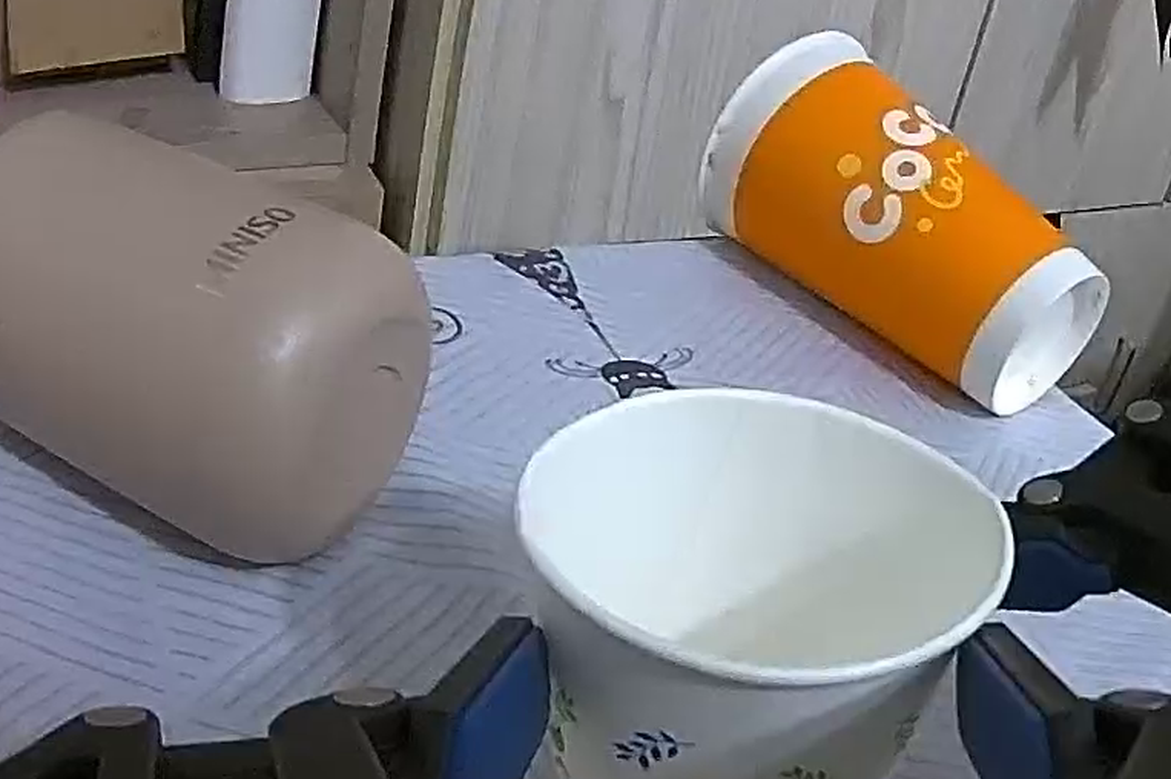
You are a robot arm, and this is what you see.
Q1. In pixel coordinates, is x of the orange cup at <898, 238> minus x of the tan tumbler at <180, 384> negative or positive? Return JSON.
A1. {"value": "positive"}

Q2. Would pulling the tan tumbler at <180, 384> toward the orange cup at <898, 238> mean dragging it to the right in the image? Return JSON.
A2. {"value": "yes"}

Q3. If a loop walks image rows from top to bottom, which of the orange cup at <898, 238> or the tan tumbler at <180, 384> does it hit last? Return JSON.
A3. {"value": "the tan tumbler"}

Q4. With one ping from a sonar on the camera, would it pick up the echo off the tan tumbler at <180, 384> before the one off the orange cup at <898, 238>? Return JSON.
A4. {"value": "yes"}

